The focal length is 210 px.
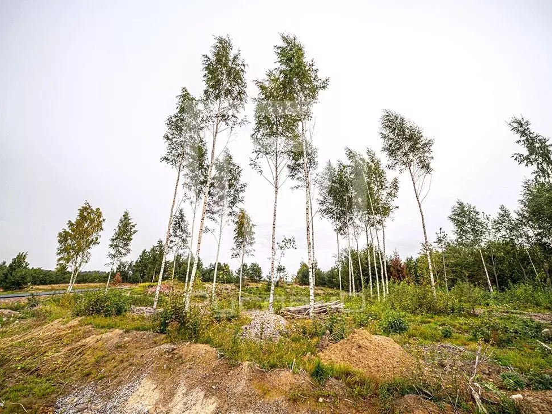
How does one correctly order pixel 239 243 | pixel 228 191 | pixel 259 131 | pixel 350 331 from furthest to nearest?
1. pixel 239 243
2. pixel 228 191
3. pixel 259 131
4. pixel 350 331

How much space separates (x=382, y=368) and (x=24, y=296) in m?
36.7

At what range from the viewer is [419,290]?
44.2 ft

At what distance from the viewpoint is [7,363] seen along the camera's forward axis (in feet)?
21.1

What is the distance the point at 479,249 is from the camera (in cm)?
2795

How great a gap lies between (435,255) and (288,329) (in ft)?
104

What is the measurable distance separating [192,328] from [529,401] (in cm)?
844

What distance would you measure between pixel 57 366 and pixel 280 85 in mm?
16048

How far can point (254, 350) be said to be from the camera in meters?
6.51

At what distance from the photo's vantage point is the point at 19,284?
32.6 m

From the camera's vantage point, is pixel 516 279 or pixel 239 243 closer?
pixel 239 243

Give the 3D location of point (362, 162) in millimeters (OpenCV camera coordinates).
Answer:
(9072, -4735, 22127)

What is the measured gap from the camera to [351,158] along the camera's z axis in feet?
73.0

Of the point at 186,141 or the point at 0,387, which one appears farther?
the point at 186,141

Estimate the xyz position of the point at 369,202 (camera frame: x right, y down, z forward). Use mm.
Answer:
(9888, -507, 22235)

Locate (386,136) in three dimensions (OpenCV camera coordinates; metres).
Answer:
(9.37, -6.02, 17.83)

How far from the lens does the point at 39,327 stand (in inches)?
363

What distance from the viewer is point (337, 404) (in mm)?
4472

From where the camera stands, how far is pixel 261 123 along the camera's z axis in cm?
1484

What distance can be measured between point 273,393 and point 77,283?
208 ft

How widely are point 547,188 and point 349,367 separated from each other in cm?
2379

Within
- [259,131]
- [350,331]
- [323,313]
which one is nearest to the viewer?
[350,331]

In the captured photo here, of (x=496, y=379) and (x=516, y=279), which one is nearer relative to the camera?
(x=496, y=379)
